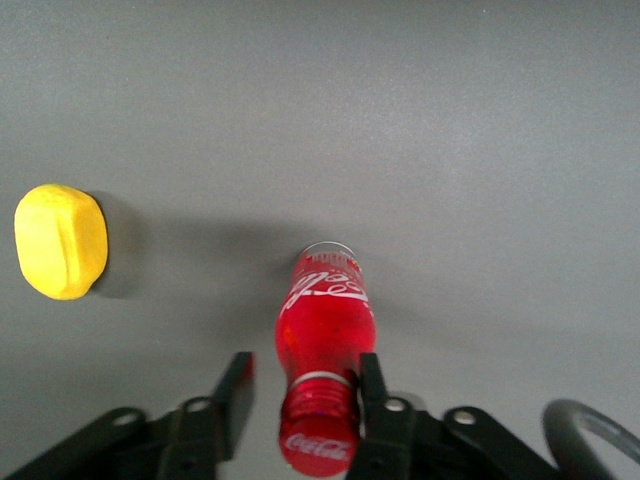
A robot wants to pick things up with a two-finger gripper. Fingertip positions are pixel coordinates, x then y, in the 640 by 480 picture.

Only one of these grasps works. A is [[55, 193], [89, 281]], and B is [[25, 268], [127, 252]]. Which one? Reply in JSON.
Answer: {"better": "B", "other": "too_narrow"}

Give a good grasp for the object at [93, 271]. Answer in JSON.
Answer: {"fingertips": [[66, 176], [85, 299]]}

